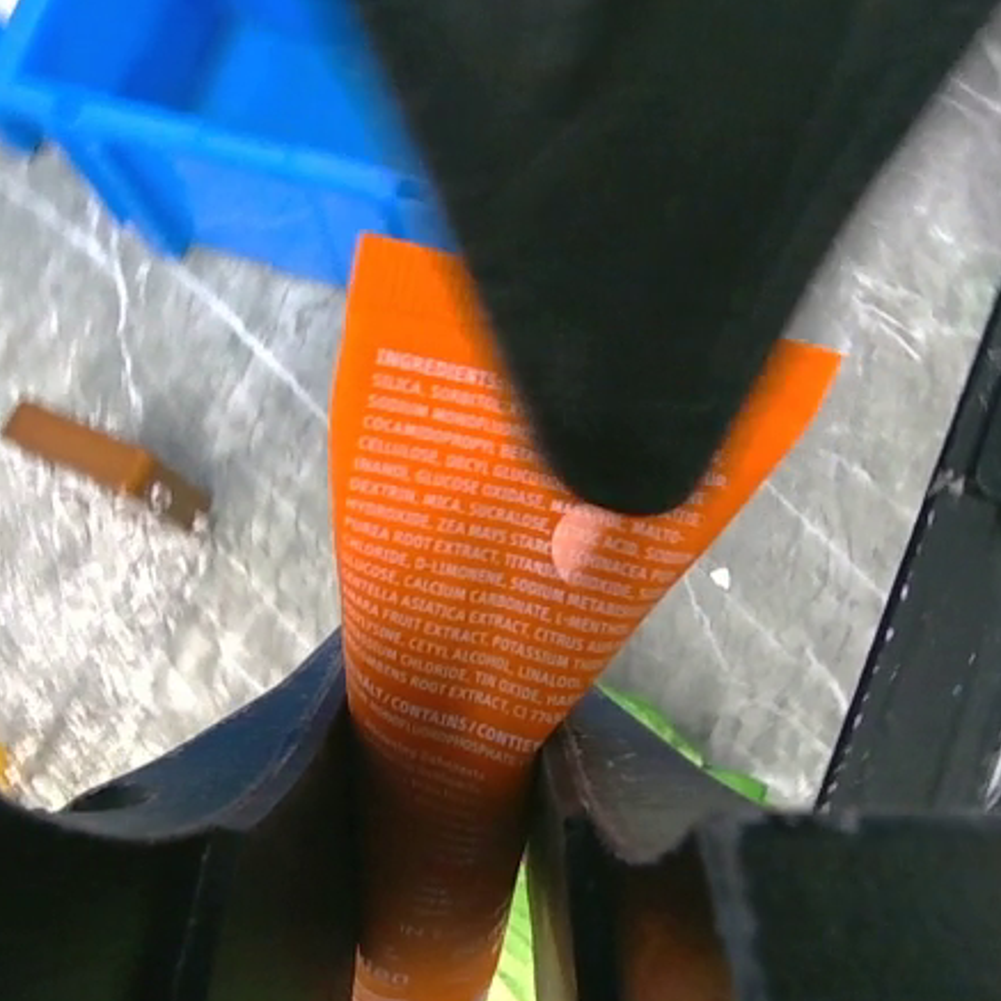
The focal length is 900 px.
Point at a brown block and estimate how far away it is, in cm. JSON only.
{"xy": [42, 431], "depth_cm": 33.6}
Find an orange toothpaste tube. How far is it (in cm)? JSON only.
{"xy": [495, 589], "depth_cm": 8.8}
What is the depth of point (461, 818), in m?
0.105
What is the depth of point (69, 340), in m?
0.433
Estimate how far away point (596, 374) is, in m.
0.069
